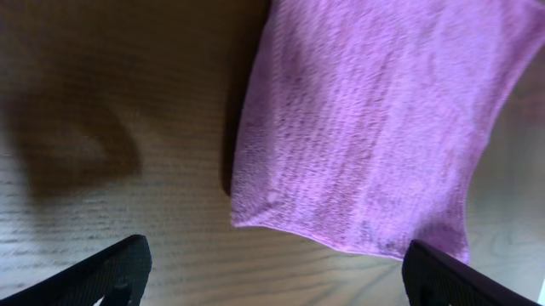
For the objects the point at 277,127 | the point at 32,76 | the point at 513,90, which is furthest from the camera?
the point at 513,90

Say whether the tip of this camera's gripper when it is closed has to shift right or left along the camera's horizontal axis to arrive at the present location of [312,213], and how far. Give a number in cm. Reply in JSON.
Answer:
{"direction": "right", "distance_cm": 2.6}

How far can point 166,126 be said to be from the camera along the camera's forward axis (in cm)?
12.4

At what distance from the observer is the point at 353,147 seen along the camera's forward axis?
19.1 centimetres

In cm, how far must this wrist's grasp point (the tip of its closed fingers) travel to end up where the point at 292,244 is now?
9.1

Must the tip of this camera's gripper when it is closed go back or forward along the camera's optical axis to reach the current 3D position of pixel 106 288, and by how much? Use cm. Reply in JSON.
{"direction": "back", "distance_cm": 2.2}

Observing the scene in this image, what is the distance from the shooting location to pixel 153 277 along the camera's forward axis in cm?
13.4

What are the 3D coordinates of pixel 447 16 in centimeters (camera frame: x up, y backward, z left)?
(11.2, -22.2, -14.0)

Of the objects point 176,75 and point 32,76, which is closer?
point 32,76

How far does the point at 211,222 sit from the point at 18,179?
0.080 meters

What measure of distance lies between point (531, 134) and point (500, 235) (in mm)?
163

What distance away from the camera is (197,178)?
13.7 centimetres

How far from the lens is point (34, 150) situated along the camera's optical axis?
100 millimetres

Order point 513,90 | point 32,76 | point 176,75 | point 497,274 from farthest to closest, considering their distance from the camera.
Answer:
point 497,274, point 513,90, point 176,75, point 32,76

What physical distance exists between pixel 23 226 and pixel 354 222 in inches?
7.32

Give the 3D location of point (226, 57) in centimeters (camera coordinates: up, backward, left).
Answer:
(4.6, -13.3, 2.3)

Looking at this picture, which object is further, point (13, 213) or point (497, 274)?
point (497, 274)

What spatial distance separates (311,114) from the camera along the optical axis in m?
0.168

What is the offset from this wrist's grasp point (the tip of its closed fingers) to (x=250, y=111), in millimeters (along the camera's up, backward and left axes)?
(53, -29, 10)

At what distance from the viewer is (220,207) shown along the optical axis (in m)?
0.147

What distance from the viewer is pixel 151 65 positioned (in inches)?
4.56

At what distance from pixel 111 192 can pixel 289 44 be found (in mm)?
113

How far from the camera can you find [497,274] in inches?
18.45

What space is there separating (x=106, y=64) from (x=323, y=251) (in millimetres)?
173

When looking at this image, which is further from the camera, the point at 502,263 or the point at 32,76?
the point at 502,263

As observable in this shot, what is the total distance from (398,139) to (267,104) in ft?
0.466

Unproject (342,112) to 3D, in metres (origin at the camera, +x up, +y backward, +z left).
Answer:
(0.027, -0.182, -0.045)
